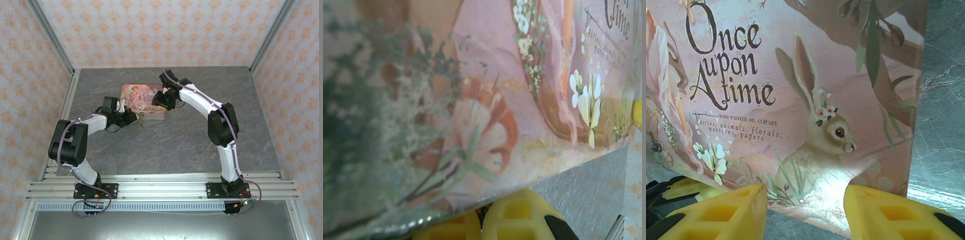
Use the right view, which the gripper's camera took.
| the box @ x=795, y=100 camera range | 88 mm. |
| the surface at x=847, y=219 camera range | 96 mm. |
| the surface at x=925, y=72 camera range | 133 mm. |
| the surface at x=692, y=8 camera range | 105 mm. |
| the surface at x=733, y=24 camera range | 92 mm. |
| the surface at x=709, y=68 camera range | 110 mm. |
